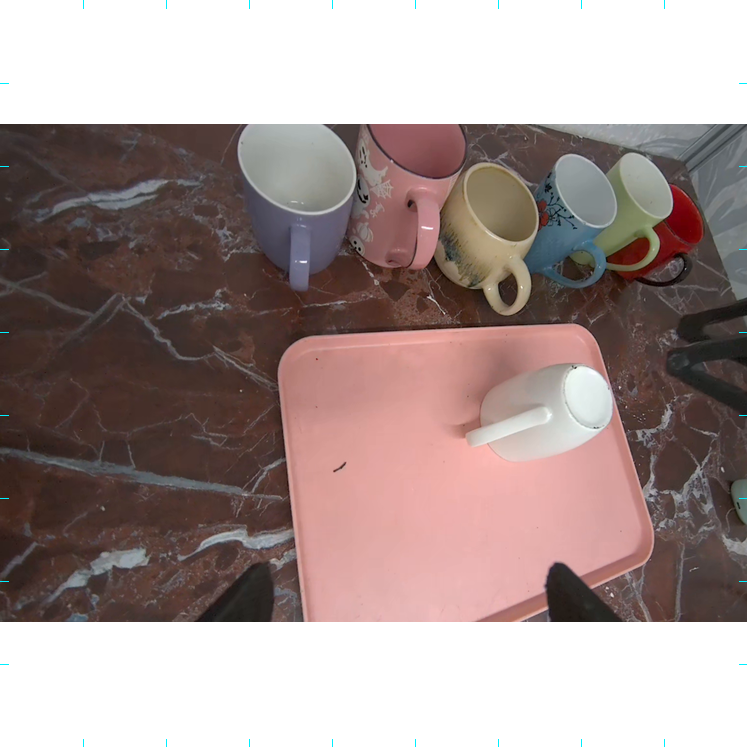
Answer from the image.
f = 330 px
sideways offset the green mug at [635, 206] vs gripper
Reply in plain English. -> The lateral offset of the green mug at [635, 206] from the gripper fingertips is 25.3 cm to the right.
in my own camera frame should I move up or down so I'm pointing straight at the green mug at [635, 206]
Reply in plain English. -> In the camera picture, the jaws need to travel toward the green mug at [635, 206] by going up.
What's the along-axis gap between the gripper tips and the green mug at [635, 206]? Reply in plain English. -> Projected onto the approach axis, the distance from the fingertips to the green mug at [635, 206] comes to 35.1 cm.
